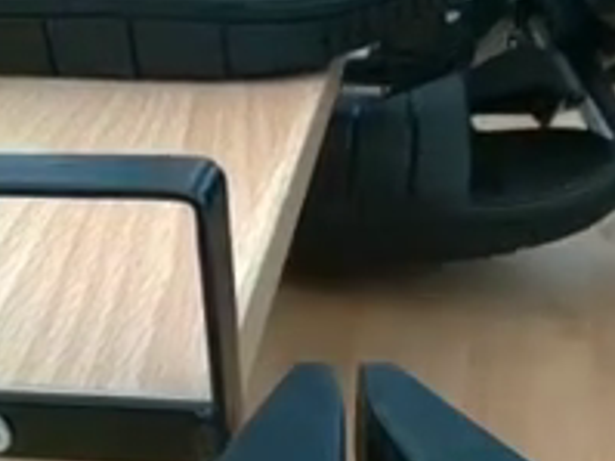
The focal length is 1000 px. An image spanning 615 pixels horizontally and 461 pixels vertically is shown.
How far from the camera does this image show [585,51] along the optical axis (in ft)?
1.350

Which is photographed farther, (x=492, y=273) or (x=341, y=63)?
(x=492, y=273)

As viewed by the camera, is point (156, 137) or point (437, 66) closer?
point (156, 137)

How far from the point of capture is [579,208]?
0.412 meters

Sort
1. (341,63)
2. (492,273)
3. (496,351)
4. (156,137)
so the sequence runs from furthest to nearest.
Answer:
1. (492,273)
2. (496,351)
3. (341,63)
4. (156,137)

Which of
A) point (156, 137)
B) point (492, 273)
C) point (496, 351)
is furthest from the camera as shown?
point (492, 273)

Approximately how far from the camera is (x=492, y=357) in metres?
0.403

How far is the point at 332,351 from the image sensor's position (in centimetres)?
41.2

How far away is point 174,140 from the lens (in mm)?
220

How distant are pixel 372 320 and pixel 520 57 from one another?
0.127 metres

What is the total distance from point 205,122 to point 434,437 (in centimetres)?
15.4

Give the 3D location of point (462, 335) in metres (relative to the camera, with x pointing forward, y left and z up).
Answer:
(0.417, -0.063, -0.043)

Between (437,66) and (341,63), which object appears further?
(437,66)

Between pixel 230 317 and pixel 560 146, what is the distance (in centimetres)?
32.3

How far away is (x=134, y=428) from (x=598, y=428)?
0.854ft

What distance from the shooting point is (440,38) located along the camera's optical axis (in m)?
0.432

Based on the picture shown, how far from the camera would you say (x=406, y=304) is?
1.440 feet

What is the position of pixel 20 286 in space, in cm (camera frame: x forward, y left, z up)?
(16.2, 4.7, -0.9)

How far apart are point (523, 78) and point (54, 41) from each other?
23.6 centimetres

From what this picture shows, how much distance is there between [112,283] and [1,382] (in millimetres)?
27

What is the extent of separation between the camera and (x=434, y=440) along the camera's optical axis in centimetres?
8.5

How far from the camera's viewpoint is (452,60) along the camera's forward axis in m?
0.430

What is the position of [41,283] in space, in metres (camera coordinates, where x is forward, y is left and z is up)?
(0.162, 0.044, -0.009)
